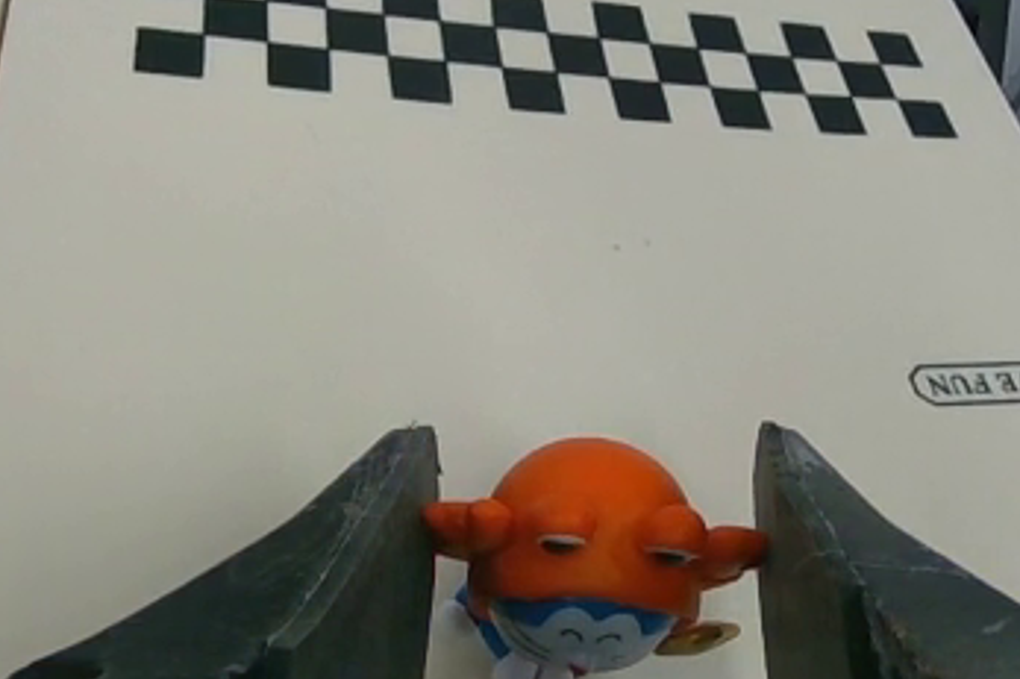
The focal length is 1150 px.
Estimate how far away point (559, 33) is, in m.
0.259
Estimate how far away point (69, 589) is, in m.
0.156
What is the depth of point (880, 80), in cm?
28.0
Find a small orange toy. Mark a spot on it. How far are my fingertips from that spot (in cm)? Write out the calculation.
Where the fingertips would meet: pixel (595, 458), depth ≈ 14.9 cm
Small orange toy: pixel (589, 557), depth ≈ 13.0 cm
Ahead = object depth - fingertip depth = 13.0 - 14.9 = -1.9 cm
Right of the fingertips ≈ -0.1 cm
Down from the fingertips ≈ 0.9 cm
Total distance = √(ahead² + right² + down²) = √((-1.9)² + (-0.1)² + 0.9²) = 2.1 cm
